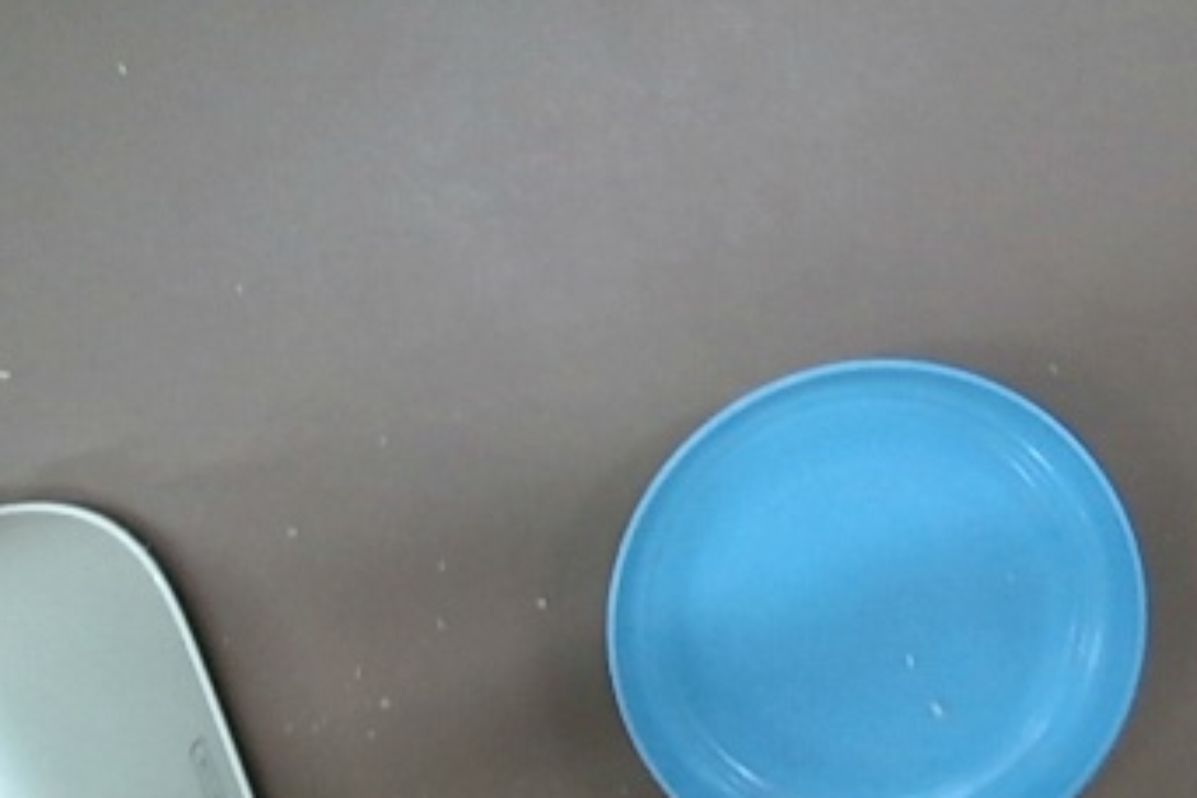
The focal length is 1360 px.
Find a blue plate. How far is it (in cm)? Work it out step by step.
Pixel: (880, 596)
Edge pixels: (610, 623), (1146, 623)
Span in the image = 1146 - 610 = 536 px
True span ≈ 19.9 cm
Distance = focal length × true span / span in the image = 1360 × 19.9 / 536 = 50.5 cm
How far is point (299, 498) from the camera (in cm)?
51.0
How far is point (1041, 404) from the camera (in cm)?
51.1
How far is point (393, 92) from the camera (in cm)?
48.9
